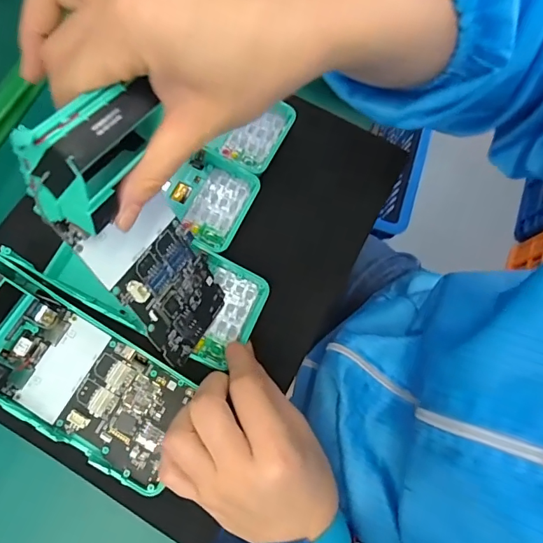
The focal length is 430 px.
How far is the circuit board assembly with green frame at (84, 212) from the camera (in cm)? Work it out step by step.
Endpoints: (81, 95), (176, 366)
True size ≈ 16.1 cm
Size in the image = √((176 − 81)² + (366 − 95)²) = 287 px
Distance = focal length × true size / size in the image = 430 × 16.1 / 287 = 24.1 cm
